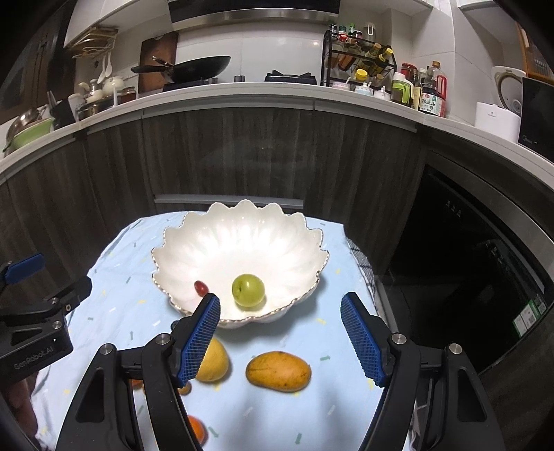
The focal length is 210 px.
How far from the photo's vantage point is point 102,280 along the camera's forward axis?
1.001ft

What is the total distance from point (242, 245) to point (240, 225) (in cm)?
4.3

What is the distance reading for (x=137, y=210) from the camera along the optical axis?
0.774 m

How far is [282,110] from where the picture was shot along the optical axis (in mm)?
550

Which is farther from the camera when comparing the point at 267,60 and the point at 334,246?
the point at 267,60

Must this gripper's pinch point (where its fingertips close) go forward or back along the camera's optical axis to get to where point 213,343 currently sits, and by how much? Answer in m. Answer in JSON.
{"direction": "forward", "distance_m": 0.088}

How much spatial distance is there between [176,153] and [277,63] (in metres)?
0.759

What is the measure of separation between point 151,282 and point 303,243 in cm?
28.6

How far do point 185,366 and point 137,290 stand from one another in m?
0.327

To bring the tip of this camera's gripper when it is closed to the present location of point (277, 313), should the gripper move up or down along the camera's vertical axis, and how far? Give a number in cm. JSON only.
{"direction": "down", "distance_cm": 4.8}

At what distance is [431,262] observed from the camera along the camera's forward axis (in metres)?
0.541

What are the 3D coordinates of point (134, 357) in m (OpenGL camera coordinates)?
(-0.059, -0.048, -0.062)

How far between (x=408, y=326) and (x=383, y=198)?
0.476 meters

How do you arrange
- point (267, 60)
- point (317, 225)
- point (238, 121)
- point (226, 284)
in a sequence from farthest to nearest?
1. point (267, 60)
2. point (238, 121)
3. point (317, 225)
4. point (226, 284)

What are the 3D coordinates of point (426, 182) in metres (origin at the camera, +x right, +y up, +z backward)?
(0.479, 0.186, -0.562)

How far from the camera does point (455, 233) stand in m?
0.432

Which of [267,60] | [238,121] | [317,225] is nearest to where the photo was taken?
[317,225]

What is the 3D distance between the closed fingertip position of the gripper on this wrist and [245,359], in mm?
170

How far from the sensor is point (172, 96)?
493 mm

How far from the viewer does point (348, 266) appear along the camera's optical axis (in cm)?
38.1

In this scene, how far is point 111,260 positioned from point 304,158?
60.3 centimetres

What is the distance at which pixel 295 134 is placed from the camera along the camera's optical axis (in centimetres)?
59.2

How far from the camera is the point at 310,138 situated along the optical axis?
598 millimetres

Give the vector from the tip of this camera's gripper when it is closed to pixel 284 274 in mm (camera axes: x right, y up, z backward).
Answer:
(8, -23, -237)

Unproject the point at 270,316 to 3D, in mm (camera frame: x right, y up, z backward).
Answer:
(-10, -88, -234)

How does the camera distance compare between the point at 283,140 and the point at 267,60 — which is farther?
the point at 267,60

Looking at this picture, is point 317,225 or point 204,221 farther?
point 317,225
